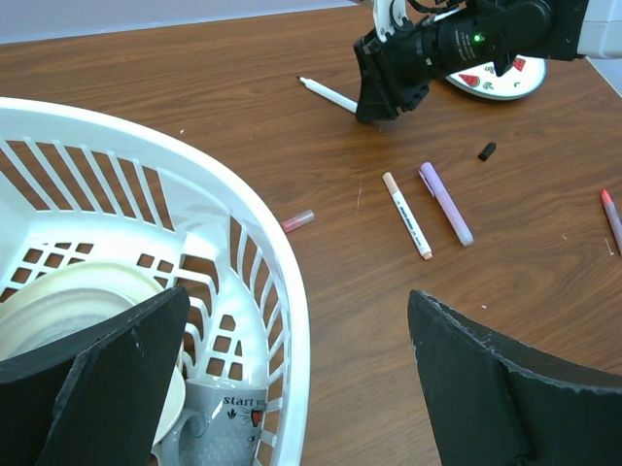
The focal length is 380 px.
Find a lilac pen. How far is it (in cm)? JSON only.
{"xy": [431, 179], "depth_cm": 47.9}
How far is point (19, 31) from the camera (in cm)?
51.0
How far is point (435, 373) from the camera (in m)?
0.115
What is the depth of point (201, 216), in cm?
33.6
